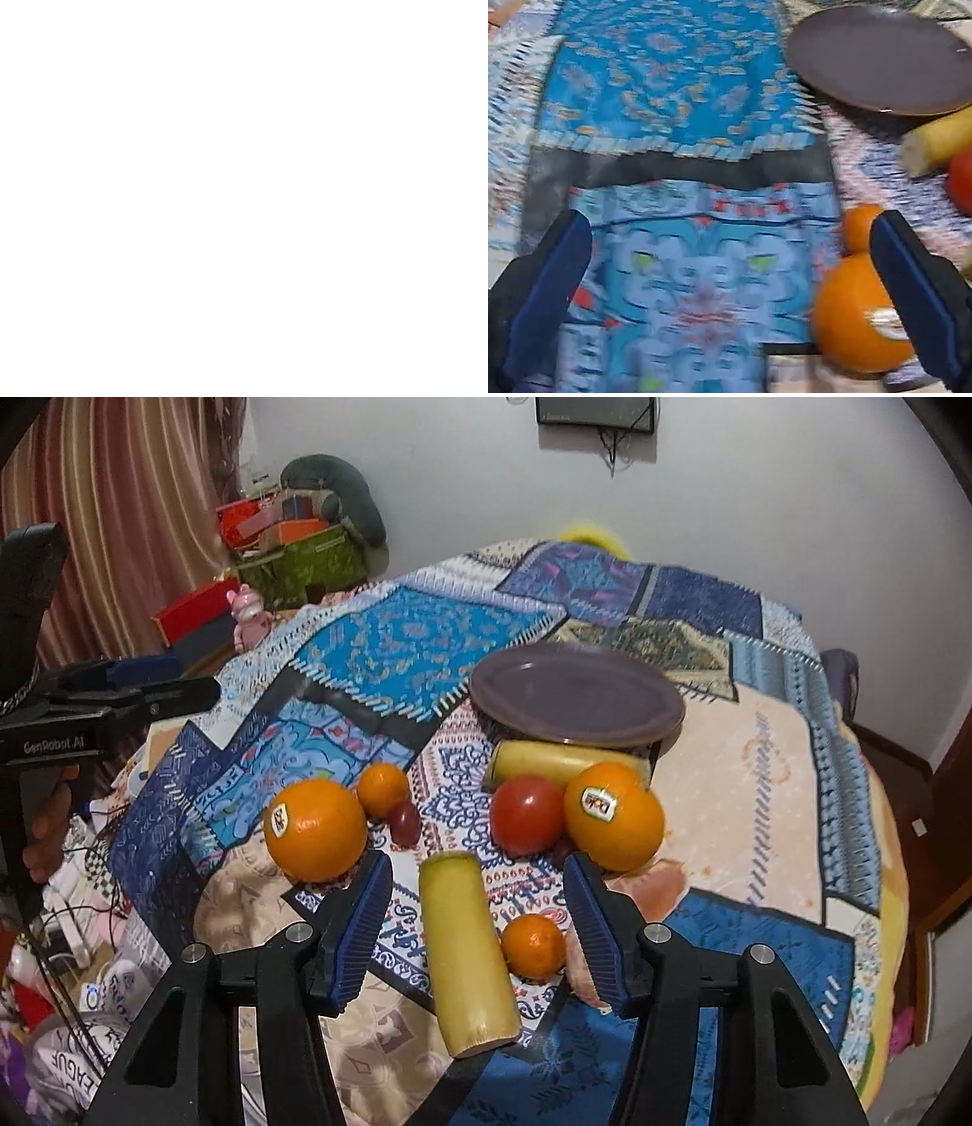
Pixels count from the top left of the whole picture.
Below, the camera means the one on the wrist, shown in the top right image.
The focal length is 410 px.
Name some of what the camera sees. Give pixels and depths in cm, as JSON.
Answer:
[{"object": "big orange", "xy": [860, 319], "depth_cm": 18.0}]

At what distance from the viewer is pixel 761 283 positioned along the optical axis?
0.23 m

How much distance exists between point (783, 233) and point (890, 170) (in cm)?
9.5

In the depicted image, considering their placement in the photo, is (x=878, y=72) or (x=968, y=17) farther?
(x=968, y=17)

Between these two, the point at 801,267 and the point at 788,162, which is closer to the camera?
the point at 801,267

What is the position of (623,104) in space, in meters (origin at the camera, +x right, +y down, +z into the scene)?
(-0.083, -0.069, 0.301)

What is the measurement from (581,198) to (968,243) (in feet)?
0.88

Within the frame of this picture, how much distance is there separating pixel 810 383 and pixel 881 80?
255 mm

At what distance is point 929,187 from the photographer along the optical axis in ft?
0.90

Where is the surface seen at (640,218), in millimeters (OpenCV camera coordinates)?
(-57, 15, 260)

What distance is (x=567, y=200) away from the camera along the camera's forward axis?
0.893ft

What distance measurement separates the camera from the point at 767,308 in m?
0.22

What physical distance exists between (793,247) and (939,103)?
16.9cm

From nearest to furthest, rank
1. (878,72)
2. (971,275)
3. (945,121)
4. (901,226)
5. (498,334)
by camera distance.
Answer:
(498,334)
(901,226)
(971,275)
(945,121)
(878,72)

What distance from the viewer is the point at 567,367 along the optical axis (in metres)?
0.22

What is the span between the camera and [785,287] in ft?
0.77

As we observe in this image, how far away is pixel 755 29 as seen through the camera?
1.231ft

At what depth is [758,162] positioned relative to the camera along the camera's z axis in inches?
11.34
